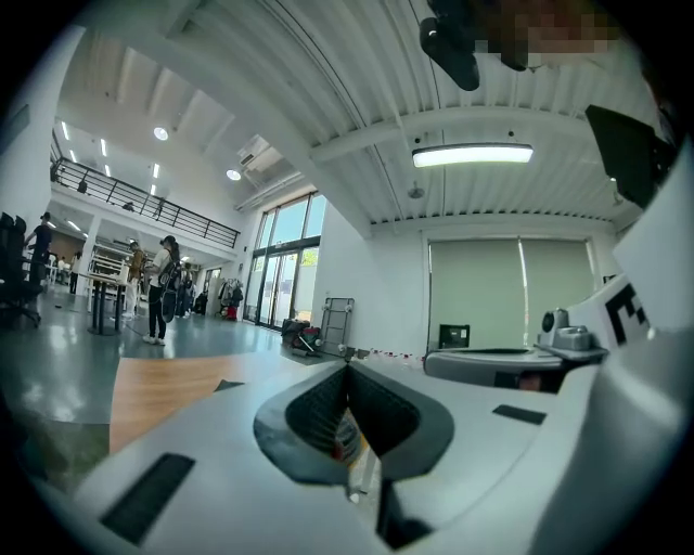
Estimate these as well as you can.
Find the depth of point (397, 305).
280.7 cm.
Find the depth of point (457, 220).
248.5 cm.
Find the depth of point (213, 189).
481.8 cm.
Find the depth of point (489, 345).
213.5 cm.
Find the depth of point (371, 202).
253.2 cm.
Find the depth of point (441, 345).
189.0 cm.
